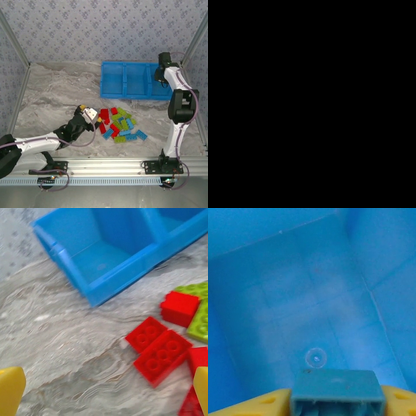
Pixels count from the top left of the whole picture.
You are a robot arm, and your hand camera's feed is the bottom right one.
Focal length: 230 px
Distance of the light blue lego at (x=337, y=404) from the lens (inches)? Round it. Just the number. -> 3
